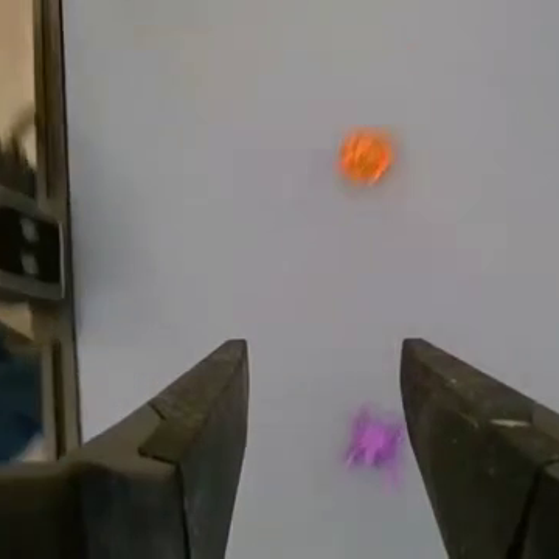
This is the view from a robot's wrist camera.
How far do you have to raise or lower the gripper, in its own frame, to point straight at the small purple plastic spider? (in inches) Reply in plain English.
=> The up/down offset of the small purple plastic spider from the tool axis, in the gripper's own frame, is 3.0 in down.
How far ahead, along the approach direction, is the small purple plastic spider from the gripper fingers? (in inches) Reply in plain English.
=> Ignoring sideways offset, the small purple plastic spider is ahead of the fingertips along the gripper's axis by 3.0 in.
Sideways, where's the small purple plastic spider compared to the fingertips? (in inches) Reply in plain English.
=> The left/right displacement of the small purple plastic spider relative to the tool tip is 1.2 in to the right.
